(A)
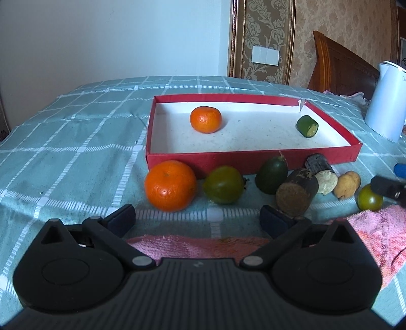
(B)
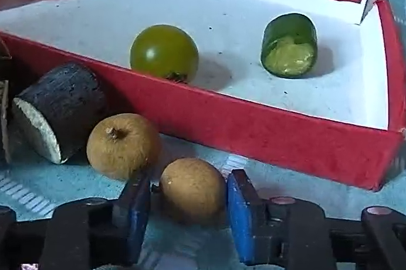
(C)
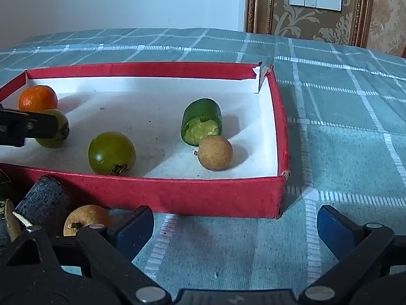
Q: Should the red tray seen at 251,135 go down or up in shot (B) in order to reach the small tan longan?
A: Down.
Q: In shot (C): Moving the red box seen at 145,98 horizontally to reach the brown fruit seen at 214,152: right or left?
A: Right.
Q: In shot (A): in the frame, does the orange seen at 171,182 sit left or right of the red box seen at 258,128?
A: Left.
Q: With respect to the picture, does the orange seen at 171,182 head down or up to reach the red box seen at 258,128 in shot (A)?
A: Up.
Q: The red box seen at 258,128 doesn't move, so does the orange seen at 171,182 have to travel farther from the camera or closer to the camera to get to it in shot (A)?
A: Farther.
